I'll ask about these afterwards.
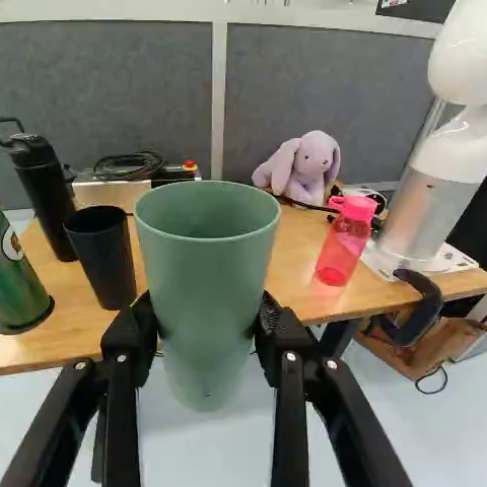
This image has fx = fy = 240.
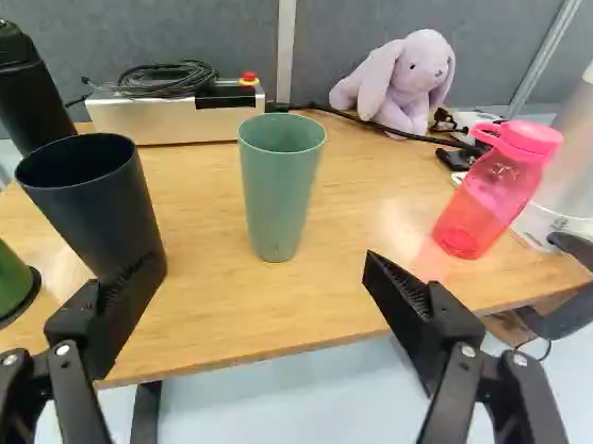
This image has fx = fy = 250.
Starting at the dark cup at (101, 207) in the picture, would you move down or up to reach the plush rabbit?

up

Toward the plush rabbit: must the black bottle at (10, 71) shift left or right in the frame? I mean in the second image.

right

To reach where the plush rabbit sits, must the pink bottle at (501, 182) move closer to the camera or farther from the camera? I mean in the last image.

farther

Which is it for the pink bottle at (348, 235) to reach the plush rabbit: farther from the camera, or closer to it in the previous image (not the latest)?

farther

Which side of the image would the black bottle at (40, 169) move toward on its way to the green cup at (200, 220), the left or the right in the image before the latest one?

right

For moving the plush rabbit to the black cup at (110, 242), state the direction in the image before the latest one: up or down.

down

